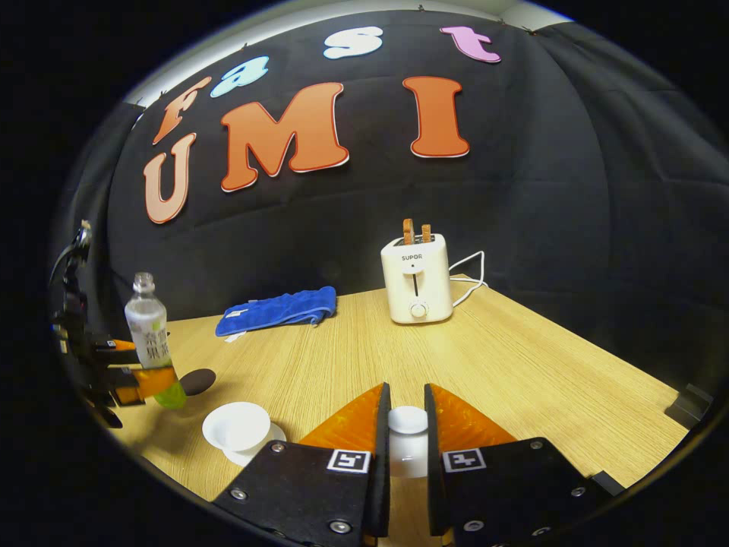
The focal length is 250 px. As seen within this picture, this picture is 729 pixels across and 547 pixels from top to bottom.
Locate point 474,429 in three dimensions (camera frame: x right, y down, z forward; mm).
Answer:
(45, 78, 78)

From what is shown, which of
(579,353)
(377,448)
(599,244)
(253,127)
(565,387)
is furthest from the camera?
(253,127)

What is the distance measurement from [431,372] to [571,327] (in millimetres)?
496

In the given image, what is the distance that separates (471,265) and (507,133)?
1.541ft

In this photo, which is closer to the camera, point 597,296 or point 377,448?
point 377,448

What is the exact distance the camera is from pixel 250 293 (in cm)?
69.2

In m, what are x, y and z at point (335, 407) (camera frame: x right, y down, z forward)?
(-0.041, 0.180, 0.250)

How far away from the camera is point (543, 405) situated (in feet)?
0.521

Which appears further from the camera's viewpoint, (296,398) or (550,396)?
(296,398)

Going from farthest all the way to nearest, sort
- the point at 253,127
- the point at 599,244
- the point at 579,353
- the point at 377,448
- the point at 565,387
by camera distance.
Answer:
the point at 253,127 > the point at 599,244 > the point at 579,353 > the point at 565,387 > the point at 377,448

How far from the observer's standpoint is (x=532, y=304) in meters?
0.558

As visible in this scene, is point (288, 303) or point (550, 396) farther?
point (288, 303)

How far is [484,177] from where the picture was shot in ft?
1.833

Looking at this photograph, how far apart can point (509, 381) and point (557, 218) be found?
49.4 cm

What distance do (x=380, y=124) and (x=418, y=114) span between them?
10.5cm

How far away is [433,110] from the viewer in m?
0.496

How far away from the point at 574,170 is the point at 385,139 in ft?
1.607

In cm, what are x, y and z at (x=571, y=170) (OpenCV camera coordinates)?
(48.4, -29.6, 37.8)

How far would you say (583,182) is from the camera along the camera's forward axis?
1.185 ft

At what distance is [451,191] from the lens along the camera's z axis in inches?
22.99

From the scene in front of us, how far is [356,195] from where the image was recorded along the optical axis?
1.961 ft

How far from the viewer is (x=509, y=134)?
0.495 metres

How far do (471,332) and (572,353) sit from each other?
0.170 meters
